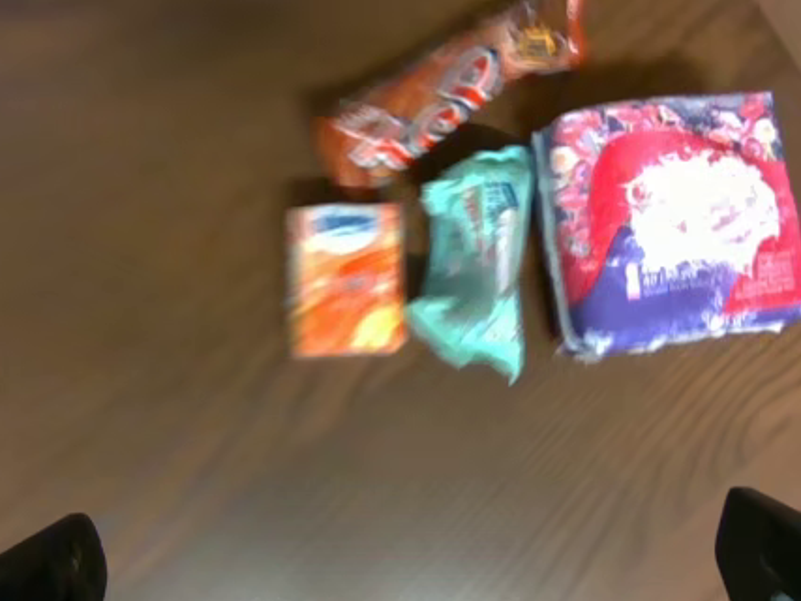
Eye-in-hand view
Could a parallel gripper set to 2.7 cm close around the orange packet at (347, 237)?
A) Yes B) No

B

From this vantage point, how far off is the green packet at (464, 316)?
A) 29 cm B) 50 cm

A

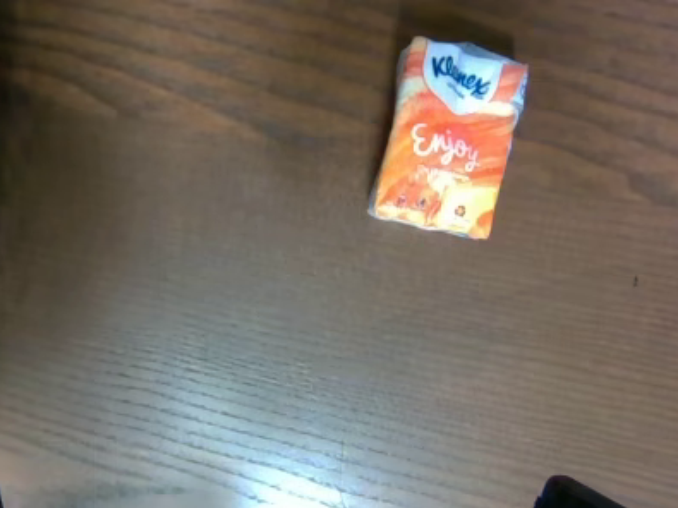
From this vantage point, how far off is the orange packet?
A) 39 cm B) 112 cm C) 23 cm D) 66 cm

C

